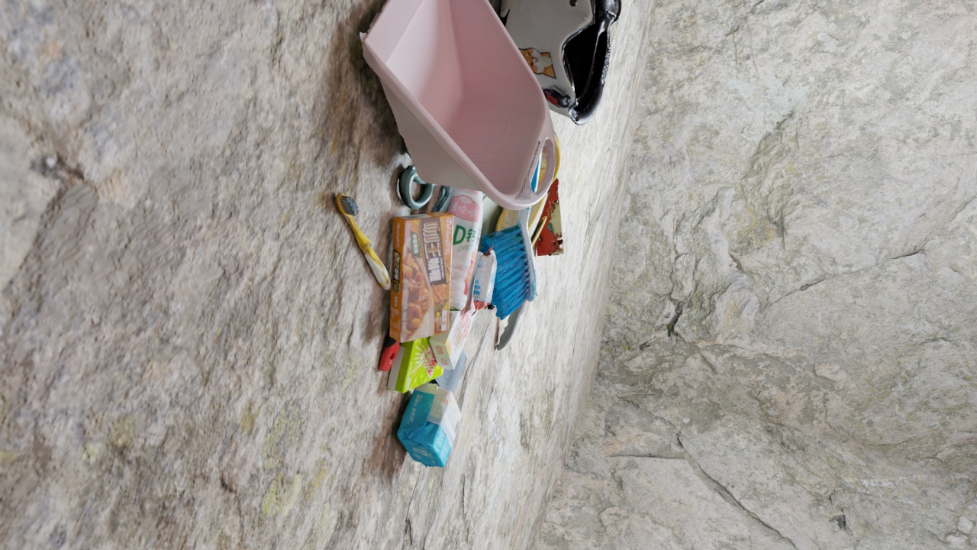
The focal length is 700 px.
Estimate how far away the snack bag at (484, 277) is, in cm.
99.3
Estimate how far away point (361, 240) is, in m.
0.743
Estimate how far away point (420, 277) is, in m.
0.839
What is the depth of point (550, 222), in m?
1.280
